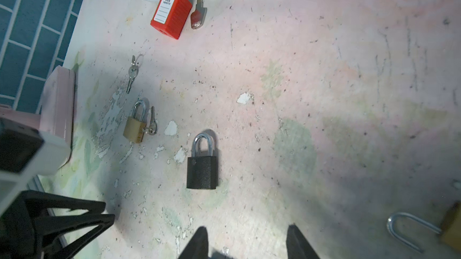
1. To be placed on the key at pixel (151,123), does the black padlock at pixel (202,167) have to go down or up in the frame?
up
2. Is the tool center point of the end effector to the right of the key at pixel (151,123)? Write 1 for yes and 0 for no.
1
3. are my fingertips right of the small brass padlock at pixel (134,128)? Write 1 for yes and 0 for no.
1
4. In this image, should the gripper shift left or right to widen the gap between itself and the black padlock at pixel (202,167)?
right
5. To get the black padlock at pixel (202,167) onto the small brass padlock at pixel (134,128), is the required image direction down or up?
up
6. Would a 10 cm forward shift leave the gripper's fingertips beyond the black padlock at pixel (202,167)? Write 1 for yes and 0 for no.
1
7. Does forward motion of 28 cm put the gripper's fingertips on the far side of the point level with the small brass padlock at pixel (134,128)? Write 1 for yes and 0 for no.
1
